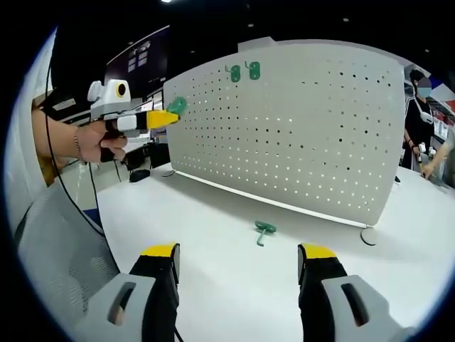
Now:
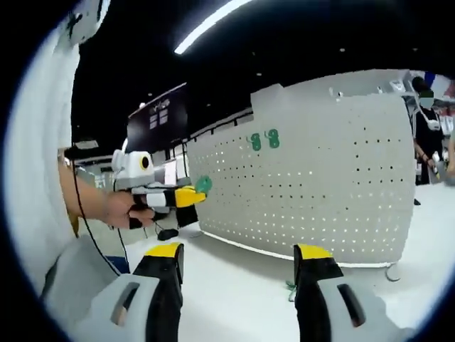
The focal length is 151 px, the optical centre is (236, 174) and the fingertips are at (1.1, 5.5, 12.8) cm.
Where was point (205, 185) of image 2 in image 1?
[180, 106]
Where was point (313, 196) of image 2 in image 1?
[290, 143]
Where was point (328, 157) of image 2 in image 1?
[311, 106]
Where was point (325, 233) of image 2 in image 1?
[299, 185]
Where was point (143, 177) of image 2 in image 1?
[118, 104]
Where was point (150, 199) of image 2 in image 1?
[121, 122]
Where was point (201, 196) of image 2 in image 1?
[174, 117]
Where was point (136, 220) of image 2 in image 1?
[108, 150]
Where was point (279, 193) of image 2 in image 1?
[255, 130]
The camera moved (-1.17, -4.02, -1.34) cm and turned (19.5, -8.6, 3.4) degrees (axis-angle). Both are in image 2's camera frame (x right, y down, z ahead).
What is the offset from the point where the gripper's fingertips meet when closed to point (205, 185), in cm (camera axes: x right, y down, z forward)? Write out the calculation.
Same point in image 1: (180, 106)
Lens distortion: too large to triangulate
Estimated depth ≈ 24.0 cm
Right of the camera = (x − centre x) × depth ÷ focal length = (205 − 236) × 24.0 ÷ 151 = -4.9 cm
Down from the camera = (y − centre y) × depth ÷ focal length = (185 − 174) × 24.0 ÷ 151 = 1.7 cm
From the fingertips = (right, down, depth) − fingertips = (-4.9, 1.7, 24.0) − (1.1, 5.5, 12.8) = (-6.0, -3.8, 11.2) cm
Is that point where the fingertips would close? no
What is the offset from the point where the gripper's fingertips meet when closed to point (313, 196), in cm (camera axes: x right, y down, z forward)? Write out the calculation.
Same point in image 1: (290, 143)
Lens distortion: too large to triangulate
Estimated depth ≈ 29.0 cm
Right of the camera ≈ 16.4 cm
Down from the camera ≈ 4.6 cm
From the fingertips = (right, down, depth) − fingertips = (16.4, 4.6, 29.0) − (1.1, 5.5, 12.8) = (15.3, -0.9, 16.2) cm
Is that point where the fingertips would close? no
